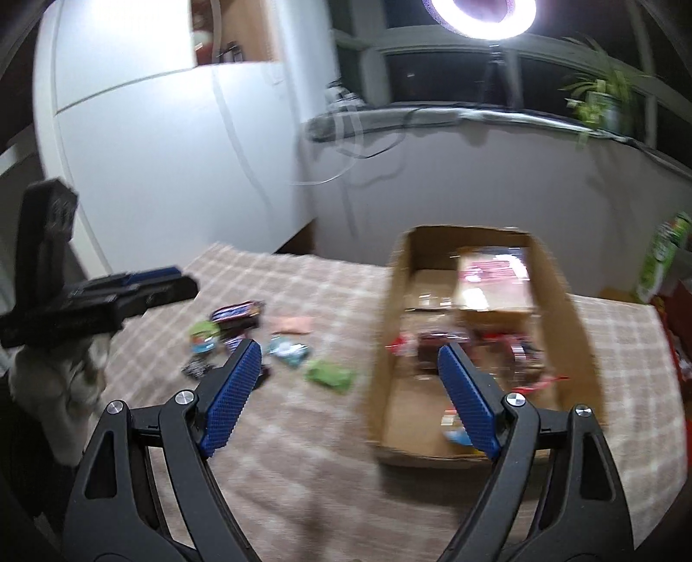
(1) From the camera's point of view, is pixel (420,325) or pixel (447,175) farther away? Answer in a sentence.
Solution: That would be pixel (447,175).
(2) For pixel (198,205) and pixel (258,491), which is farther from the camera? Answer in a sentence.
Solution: Pixel (198,205) is further away.
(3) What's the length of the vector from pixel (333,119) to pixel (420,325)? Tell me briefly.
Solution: Close to 59.8 centimeters.
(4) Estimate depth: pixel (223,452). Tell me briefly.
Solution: Somewhere near 17.0 centimeters.
